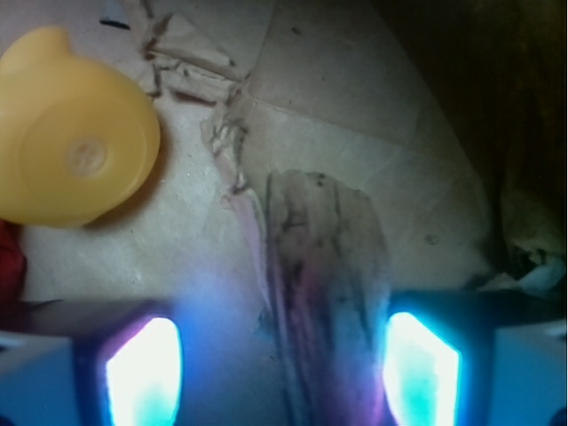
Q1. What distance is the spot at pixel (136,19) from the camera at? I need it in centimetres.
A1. 10.3 centimetres

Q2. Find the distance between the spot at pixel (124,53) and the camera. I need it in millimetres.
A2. 103 millimetres

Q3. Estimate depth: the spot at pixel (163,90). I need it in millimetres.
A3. 102 millimetres

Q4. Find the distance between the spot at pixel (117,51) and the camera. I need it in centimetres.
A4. 10.4 centimetres

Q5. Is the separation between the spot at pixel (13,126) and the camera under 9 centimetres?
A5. yes

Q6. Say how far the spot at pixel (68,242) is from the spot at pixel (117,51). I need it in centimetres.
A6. 7.2 centimetres

